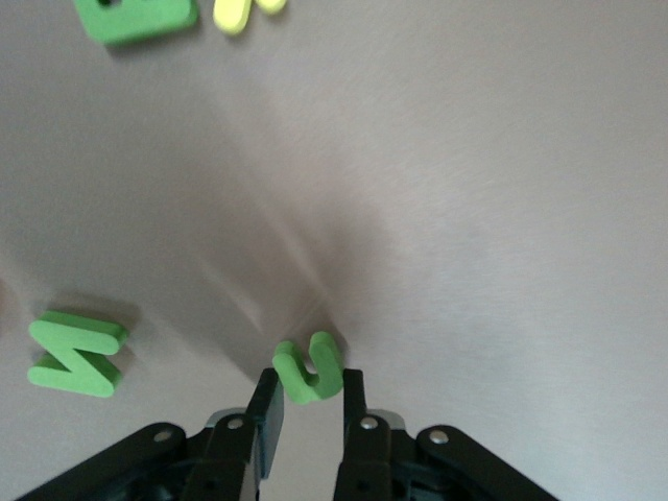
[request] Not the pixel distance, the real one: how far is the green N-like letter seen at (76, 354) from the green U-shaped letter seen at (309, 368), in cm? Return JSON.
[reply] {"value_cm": 8.7}
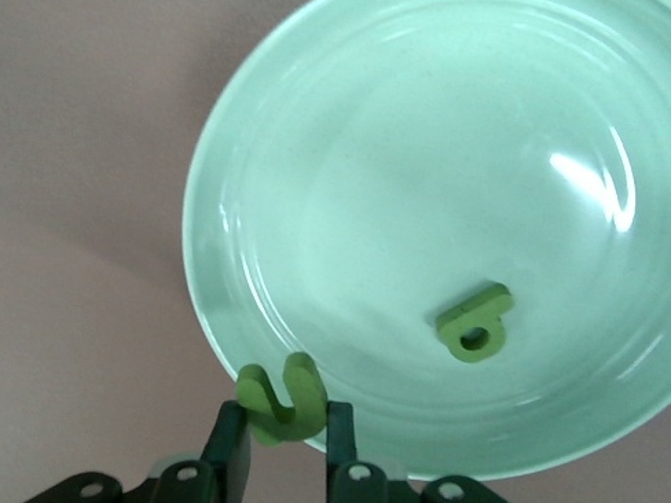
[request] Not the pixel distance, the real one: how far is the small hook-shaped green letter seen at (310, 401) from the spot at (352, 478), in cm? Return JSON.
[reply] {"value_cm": 3.7}
